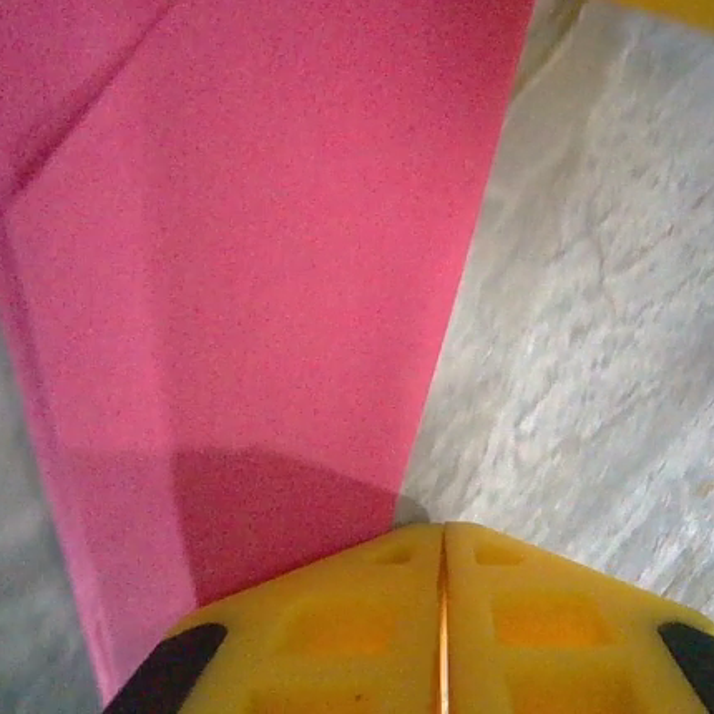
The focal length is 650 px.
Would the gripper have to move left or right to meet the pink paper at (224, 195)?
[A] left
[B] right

[A]

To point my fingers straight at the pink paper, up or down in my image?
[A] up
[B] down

[A]

